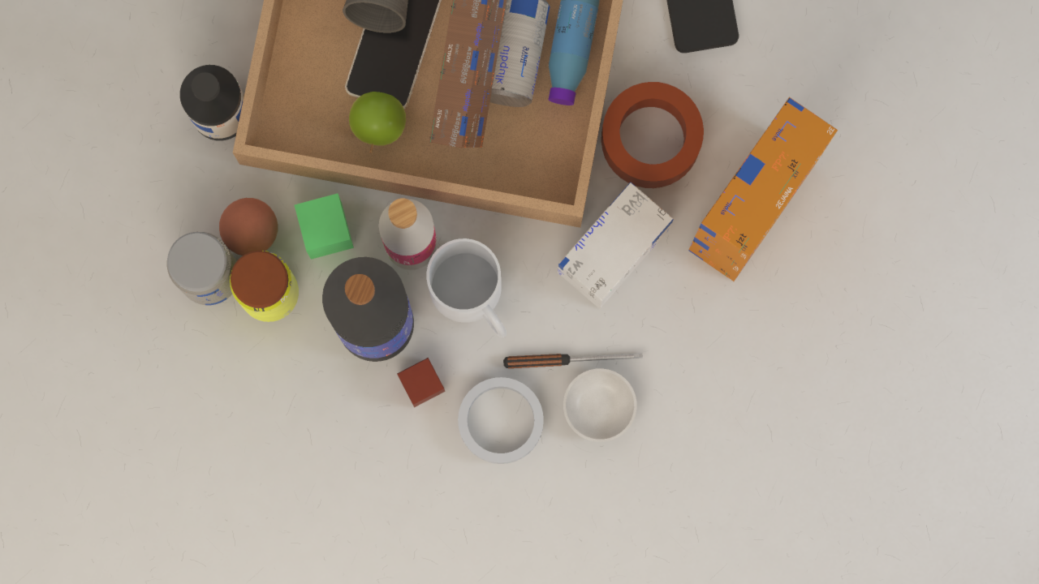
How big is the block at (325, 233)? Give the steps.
True size ~ 6.5 cm
Opposite edges: (316, 199), (331, 253)
Size in pixels = sqrt((331 - 316)**2 + (253 - 199)**2) = 56 px
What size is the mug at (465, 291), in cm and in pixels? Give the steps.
True size ~ 9.5 cm
Opposite edges: (460, 238), (468, 322)
Size in pixels = sqrt((468 - 460)**2 + (322 - 238)**2) = 84 px
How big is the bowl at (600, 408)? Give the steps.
True size ~ 8.2 cm
Opposite edges: (600, 369), (600, 441)
Size in pixels = 441 - 369 = 72 px
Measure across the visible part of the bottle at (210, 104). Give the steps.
True size ~ 6.4 cm
Opposite edges: (189, 115), (240, 90)
Size in pixels = sqrt((240 - 189)**2 + (115 - 90)**2) = 57 px
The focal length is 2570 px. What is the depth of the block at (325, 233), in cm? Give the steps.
Distance = focal length * true size / size in pixels = 2570 * 6.5 / 56 = 298.3 cm
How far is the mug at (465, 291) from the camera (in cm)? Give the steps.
Distance = focal length * true size / size in pixels = 2570 * 9.5 / 84 = 290.7 cm
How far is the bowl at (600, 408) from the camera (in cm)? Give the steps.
Distance = focal length * true size / size in pixels = 2570 * 8.2 / 72 = 292.7 cm
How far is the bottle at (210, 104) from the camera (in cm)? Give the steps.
Distance = focal length * true size / size in pixels = 2570 * 6.4 / 57 = 288.6 cm
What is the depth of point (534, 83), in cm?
293.4
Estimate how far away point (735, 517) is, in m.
2.914
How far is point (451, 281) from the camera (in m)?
2.944
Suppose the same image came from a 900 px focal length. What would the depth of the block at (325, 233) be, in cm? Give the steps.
Distance = focal length * true size / size in pixels = 900 * 6.5 / 56 = 104.5 cm
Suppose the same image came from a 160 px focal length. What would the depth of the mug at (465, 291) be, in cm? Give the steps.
Distance = focal length * true size / size in pixels = 160 * 9.5 / 84 = 18.1 cm
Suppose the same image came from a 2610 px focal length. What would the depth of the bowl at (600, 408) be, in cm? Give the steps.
Distance = focal length * true size / size in pixels = 2610 * 8.2 / 72 = 297.2 cm
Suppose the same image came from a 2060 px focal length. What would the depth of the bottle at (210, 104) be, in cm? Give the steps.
Distance = focal length * true size / size in pixels = 2060 * 6.4 / 57 = 231.3 cm
